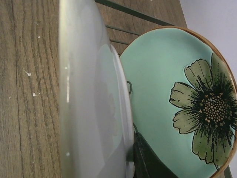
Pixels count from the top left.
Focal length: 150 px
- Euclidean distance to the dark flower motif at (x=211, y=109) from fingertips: 3.9 inches.
